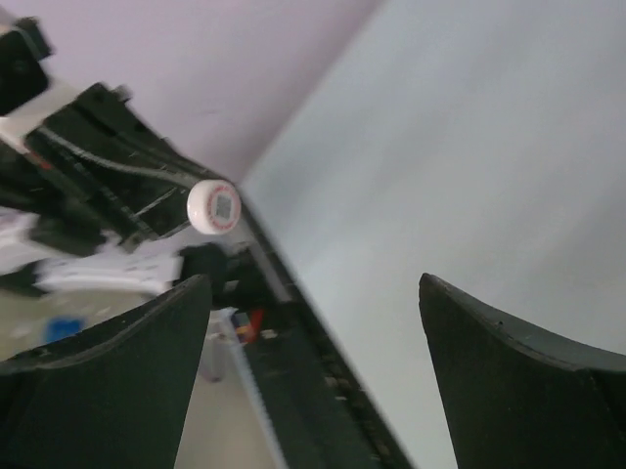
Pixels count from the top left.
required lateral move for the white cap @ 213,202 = left
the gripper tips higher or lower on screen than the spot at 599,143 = lower
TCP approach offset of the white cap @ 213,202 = 66 mm
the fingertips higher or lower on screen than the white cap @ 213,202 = lower
